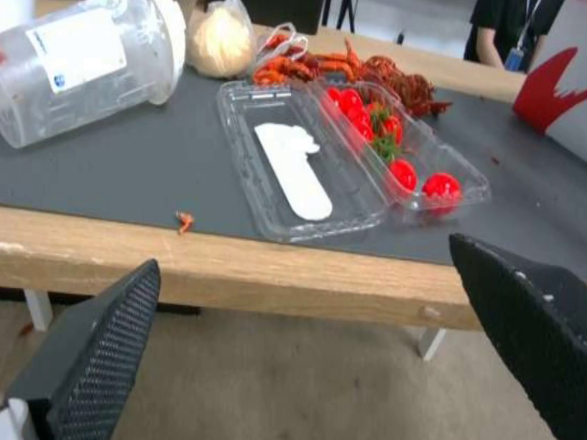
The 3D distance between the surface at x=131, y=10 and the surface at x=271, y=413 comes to 84.7 cm.
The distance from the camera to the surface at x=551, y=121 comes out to 54.7 cm.
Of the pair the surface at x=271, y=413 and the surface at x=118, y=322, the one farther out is the surface at x=271, y=413.
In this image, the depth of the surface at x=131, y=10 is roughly 27.8 cm.
